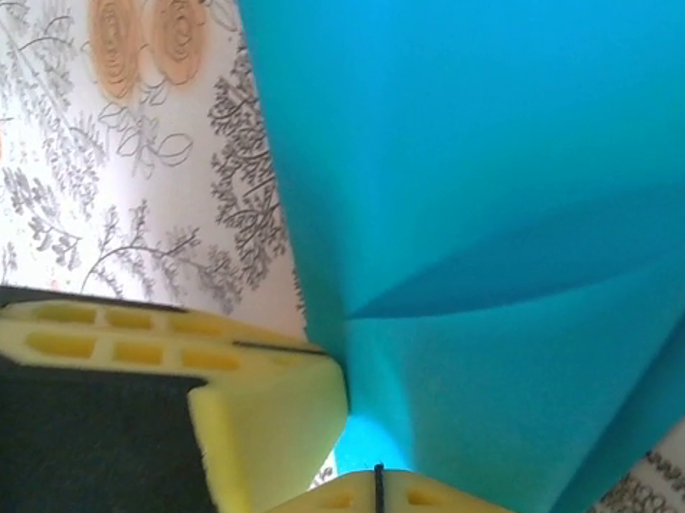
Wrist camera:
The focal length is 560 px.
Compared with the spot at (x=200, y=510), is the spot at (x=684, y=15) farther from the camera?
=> no
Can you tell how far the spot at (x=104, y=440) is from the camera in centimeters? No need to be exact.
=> 8
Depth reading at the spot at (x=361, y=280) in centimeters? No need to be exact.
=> 11
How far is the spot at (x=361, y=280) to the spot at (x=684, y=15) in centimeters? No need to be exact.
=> 7
